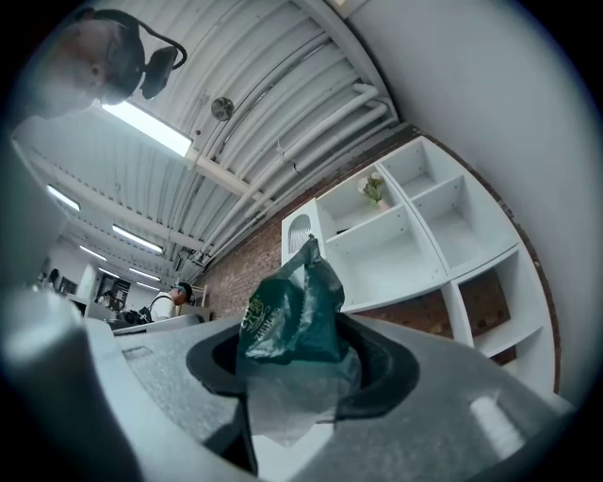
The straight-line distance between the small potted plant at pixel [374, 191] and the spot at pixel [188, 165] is 194 centimeters.
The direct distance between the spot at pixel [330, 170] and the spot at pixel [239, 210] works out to 124 centimeters.
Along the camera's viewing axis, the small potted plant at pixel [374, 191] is 69 centimeters out.
